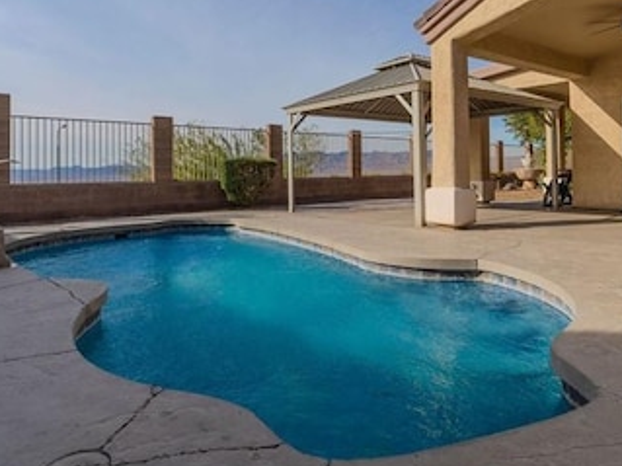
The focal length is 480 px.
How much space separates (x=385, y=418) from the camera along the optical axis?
11.3 ft

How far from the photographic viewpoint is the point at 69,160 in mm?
12784

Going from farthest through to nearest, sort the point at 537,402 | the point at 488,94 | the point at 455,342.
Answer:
the point at 488,94 → the point at 455,342 → the point at 537,402

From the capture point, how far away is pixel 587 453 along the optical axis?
215 cm

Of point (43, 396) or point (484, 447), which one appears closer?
point (484, 447)

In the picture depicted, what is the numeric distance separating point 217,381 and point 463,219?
21.2 ft

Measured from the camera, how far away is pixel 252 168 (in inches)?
565

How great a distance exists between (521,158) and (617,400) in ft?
71.3

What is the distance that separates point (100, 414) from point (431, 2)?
350 inches

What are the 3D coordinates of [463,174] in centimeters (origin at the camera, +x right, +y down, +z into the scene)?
(300, -121, 924)

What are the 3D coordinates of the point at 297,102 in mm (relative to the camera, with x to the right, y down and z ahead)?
(-342, -3597, 12621)

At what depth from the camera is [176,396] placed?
114 inches

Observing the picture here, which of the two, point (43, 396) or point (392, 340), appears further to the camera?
point (392, 340)

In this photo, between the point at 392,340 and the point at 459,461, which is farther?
the point at 392,340

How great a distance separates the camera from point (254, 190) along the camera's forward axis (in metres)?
14.6

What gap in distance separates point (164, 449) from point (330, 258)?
6.00 meters

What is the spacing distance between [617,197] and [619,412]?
1111cm

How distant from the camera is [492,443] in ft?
7.54

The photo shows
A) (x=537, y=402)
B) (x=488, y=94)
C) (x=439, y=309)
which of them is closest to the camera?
(x=537, y=402)

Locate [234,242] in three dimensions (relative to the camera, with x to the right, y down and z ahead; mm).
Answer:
(-1581, 105, 10474)

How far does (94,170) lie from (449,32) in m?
9.89

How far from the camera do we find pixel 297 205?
50.7 feet

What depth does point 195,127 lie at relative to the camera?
49.8 ft
